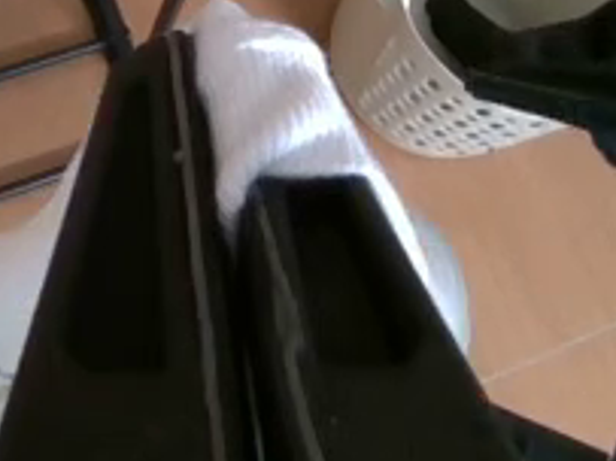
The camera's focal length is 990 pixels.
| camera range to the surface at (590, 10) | 1.47 m |
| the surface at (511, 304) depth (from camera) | 1.52 m |
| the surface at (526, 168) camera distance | 1.58 m |
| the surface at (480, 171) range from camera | 1.55 m |
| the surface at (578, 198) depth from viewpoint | 1.59 m |
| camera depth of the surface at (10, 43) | 1.36 m |
